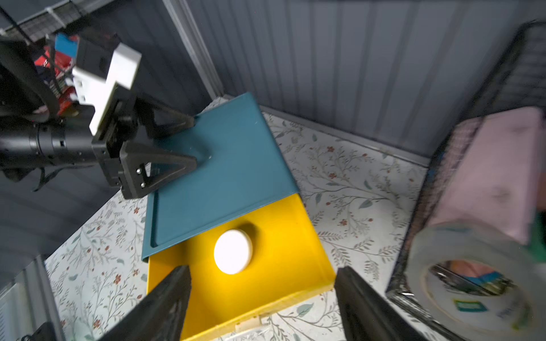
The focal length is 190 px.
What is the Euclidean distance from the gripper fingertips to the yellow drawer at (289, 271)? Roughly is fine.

15 cm

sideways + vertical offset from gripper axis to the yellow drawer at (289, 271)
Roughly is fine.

3 cm to the right, 12 cm down

